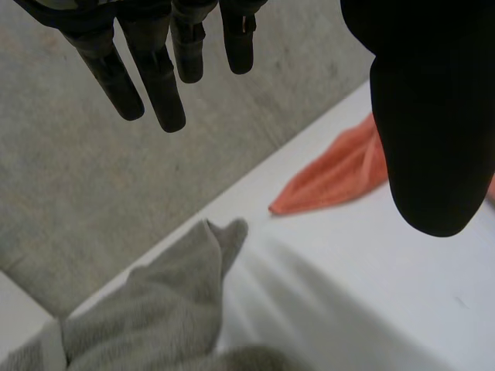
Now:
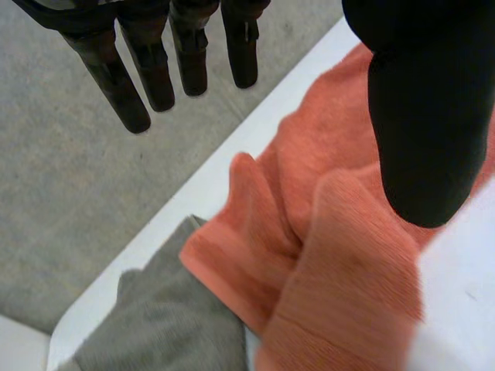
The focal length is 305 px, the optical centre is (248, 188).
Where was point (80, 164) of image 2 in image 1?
[121, 166]
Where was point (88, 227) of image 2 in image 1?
[117, 226]
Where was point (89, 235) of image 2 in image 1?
[116, 233]
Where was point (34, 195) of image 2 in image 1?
[77, 187]
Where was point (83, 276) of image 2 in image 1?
[104, 272]
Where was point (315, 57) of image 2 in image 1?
[357, 97]
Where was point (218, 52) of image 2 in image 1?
[262, 83]
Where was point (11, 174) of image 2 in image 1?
[63, 165]
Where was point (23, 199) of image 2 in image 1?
[68, 188]
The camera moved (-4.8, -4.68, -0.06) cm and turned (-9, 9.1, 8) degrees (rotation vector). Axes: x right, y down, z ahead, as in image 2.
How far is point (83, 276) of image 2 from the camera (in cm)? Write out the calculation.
Match in image 1: (104, 272)
Lens distortion: small
With the camera's turn undone = (104, 272) rotated by (9, -9.1, -8) degrees = (57, 251)
Disparity in x = 57 − 83 = -26 px
Pixels from centre = 57 − 248 = -191 px
Depth = (focal length × move right − pixels from centre × move ahead) ÷ disparity = (305 × (-4.8) − (-191) × (-0.06)) ÷ (-26) = (-1464 − 11.46) ÷ (-26) = -1475.46 ÷ (-26) = 56.7 cm
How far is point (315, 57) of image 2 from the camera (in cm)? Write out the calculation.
Match in image 1: (357, 97)
Lens distortion: small
With the camera's turn undone = (357, 97) rotated by (9, -9.1, -8) degrees = (293, 35)
Disparity in x = 293 − 315 = -22 px
Pixels from centre = 293 − 248 = 45 px
Depth = (focal length × move right − pixels from centre × move ahead) ÷ disparity = (305 × (-4.8) − 45 × (-0.06)) ÷ (-22) = (-1464 − (-2.7)) ÷ (-22) = -1461.3 ÷ (-22) = 66.4 cm
